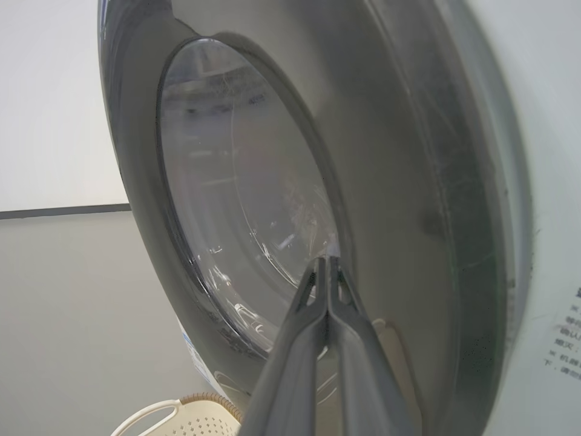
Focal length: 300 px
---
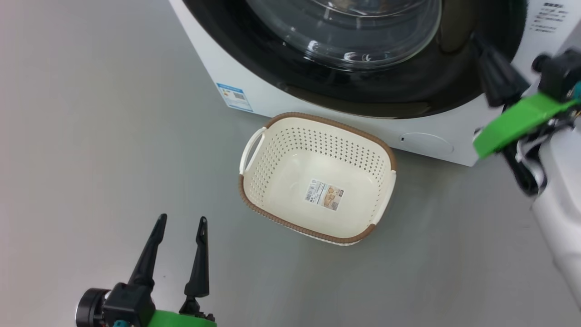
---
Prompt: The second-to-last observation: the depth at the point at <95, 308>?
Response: 35.6 in

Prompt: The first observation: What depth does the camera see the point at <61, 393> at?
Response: 25.6 in

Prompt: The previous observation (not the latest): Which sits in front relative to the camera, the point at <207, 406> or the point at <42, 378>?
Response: The point at <207, 406>

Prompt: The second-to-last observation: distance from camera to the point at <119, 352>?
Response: 29.2 in

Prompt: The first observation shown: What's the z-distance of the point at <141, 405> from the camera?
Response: 23.8 in

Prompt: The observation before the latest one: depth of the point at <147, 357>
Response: 28.2 in

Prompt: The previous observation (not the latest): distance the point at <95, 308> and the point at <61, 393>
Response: 11.4 in

